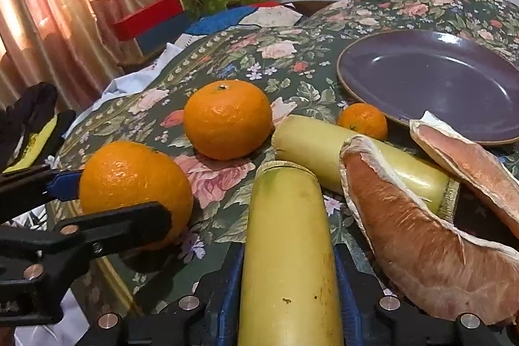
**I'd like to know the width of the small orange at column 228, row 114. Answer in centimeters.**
About 6.0 centimeters across.

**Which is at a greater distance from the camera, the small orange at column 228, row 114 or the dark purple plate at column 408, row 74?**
I think the dark purple plate.

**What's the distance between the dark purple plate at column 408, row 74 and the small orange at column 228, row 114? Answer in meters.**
Somewhere around 0.171 meters.

